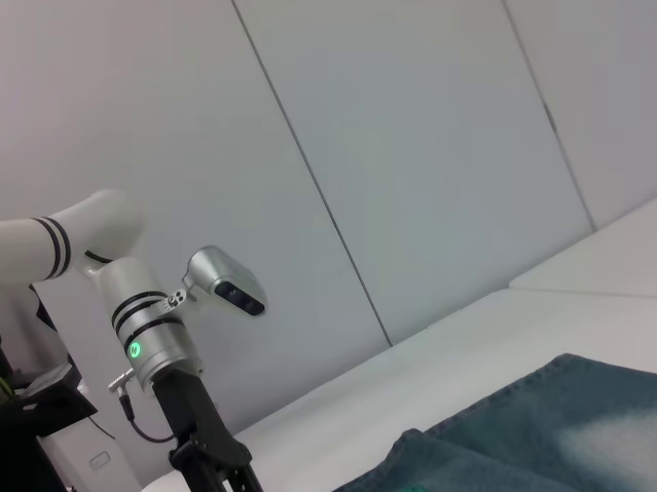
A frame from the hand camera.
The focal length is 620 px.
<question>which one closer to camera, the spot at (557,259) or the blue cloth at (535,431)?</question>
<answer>blue cloth at (535,431)</answer>
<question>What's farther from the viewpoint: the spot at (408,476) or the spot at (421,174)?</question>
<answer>spot at (421,174)</answer>
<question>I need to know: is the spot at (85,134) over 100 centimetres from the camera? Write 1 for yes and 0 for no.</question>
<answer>0</answer>
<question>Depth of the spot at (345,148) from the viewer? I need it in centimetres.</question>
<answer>88.4</answer>
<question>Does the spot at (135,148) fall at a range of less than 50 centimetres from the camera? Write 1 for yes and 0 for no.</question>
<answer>0</answer>
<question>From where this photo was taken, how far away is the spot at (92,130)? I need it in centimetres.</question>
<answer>80.2</answer>
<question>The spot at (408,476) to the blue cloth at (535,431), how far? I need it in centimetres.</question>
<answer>10.6</answer>
